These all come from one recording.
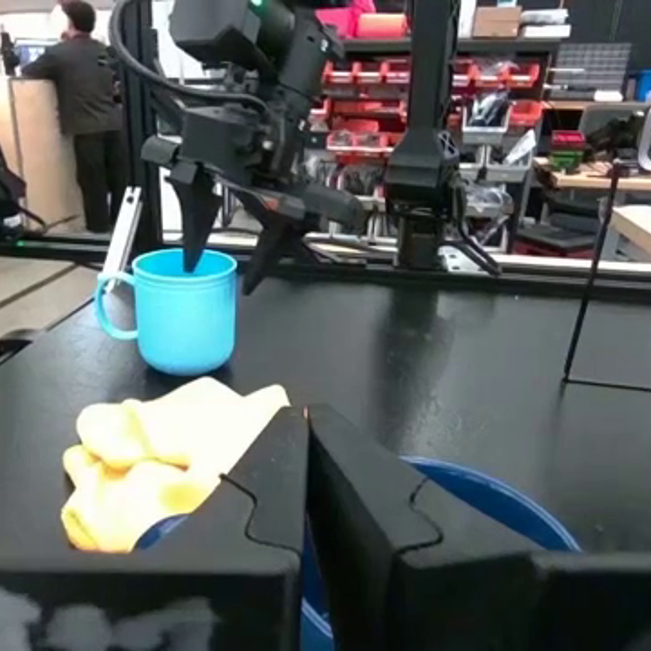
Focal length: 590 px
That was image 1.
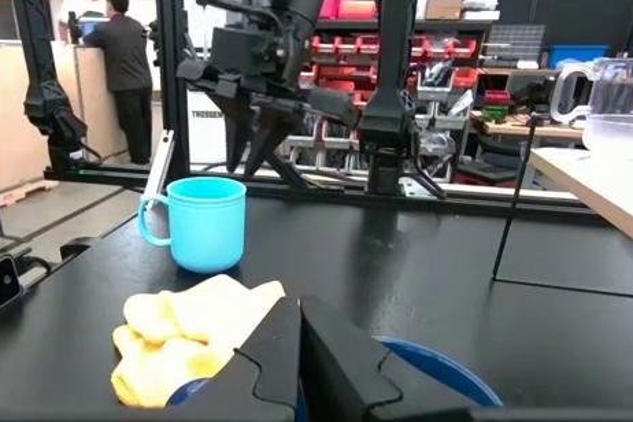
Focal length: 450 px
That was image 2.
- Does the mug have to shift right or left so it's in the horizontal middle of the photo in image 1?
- Right.
